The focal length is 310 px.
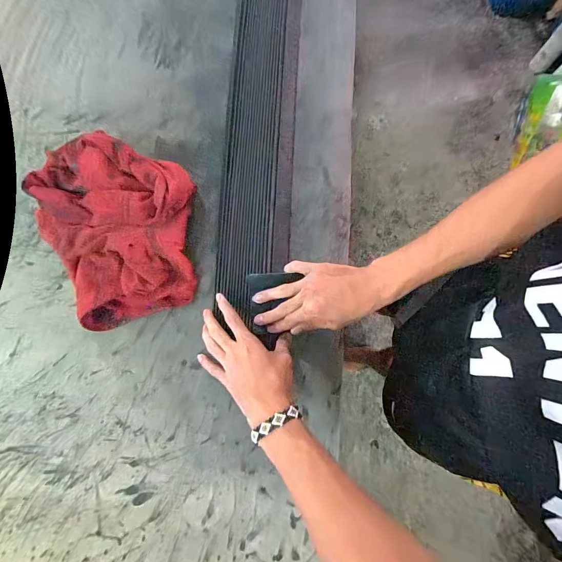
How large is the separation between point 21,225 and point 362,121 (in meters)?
1.305

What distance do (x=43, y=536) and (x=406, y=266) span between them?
0.589m

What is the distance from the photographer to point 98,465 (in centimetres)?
43.9

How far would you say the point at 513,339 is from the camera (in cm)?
26.7

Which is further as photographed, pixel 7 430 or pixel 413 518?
pixel 413 518

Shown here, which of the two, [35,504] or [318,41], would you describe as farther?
[318,41]

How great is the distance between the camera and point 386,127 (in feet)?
4.548

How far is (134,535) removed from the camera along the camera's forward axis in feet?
1.372

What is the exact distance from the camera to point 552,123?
1.003 meters

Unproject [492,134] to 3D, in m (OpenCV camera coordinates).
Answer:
(0.950, -0.661, 1.403)

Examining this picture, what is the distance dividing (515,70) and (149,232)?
1827mm

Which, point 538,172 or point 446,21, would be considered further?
point 446,21

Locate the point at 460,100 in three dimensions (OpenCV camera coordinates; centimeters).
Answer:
(82.3, -82.7, 143.1)

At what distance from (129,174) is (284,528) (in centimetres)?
54.8

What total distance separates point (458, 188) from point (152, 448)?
4.736 feet

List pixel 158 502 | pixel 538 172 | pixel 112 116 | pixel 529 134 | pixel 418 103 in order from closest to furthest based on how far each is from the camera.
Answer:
pixel 538 172, pixel 158 502, pixel 112 116, pixel 529 134, pixel 418 103

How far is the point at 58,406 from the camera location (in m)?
0.459

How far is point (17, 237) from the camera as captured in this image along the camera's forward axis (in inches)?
20.66

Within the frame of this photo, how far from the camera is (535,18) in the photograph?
146.6 cm

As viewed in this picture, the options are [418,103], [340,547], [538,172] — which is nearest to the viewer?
[340,547]

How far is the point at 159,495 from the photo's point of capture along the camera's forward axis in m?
0.429

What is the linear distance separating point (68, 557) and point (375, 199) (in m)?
1.328

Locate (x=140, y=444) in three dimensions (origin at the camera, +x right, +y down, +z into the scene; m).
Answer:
(-0.201, 0.234, 0.445)
